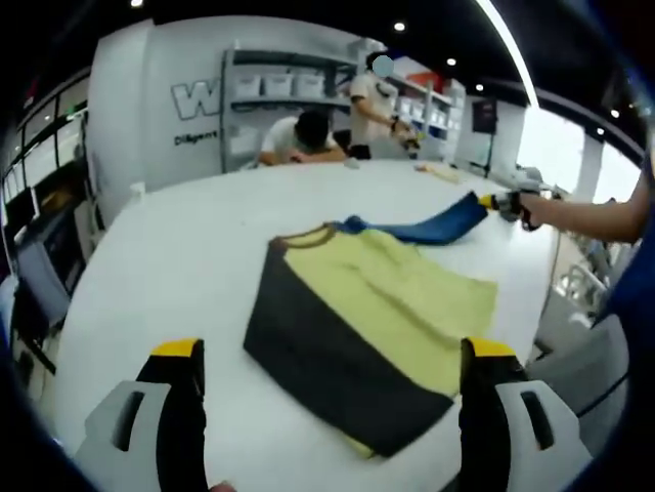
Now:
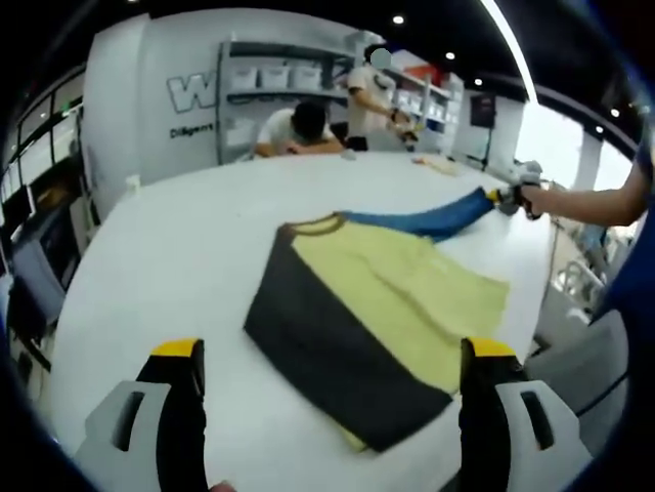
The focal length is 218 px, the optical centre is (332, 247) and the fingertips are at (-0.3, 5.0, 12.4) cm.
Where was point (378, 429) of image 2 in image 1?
[381, 434]
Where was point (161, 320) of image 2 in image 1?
[162, 327]
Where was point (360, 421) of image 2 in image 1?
[362, 426]
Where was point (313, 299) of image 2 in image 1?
[307, 312]
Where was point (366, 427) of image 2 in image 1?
[370, 434]
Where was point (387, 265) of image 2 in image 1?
[379, 275]
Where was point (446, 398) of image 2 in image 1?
[446, 401]
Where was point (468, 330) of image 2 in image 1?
[464, 333]
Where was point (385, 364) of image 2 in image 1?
[382, 369]
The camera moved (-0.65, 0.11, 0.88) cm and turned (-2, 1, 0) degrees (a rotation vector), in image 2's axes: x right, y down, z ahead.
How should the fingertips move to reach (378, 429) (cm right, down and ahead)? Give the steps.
Match in image 1: (381, 434)
Lens distortion: too large to triangulate
Estimated depth ≈ 14.9 cm
Right of the camera ≈ 4.3 cm
Down from the camera ≈ 17.2 cm
Offset = (right, down, depth) - fingertips = (4.3, 17.2, 14.9) - (-0.3, 5.0, 12.4) = (4.6, 12.2, 2.5) cm
If I closed now, would that point be between the fingertips? no
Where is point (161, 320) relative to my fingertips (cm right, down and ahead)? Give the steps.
Match in image 1: (162, 327)
Lens distortion: too large to triangulate
Estimated depth ≈ 22.5 cm
Right of the camera ≈ -24.4 cm
Down from the camera ≈ 10.4 cm
Offset = (right, down, depth) - fingertips = (-24.4, 10.4, 22.5) - (-0.3, 5.0, 12.4) = (-24.1, 5.4, 10.1) cm
If I closed now, would that point be between the fingertips? no
